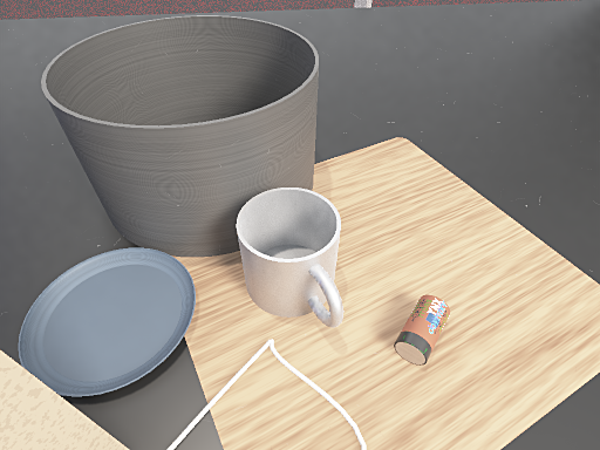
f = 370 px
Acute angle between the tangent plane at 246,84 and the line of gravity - 0 degrees
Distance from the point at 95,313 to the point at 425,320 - 269 millimetres
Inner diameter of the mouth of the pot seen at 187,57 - 234 millimetres
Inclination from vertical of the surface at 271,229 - 0 degrees
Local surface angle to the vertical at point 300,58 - 0 degrees
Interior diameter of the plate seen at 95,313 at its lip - 133 millimetres
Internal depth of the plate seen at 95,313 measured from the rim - 9 millimetres
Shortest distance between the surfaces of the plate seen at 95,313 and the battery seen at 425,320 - 161 millimetres
